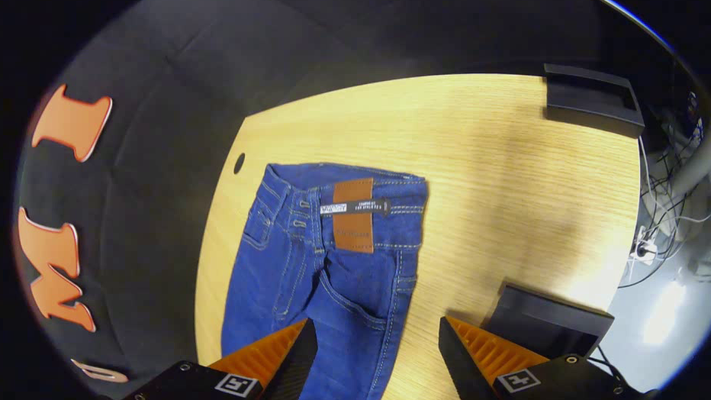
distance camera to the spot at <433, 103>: 19.5 centimetres
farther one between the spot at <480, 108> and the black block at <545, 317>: The spot at <480, 108>
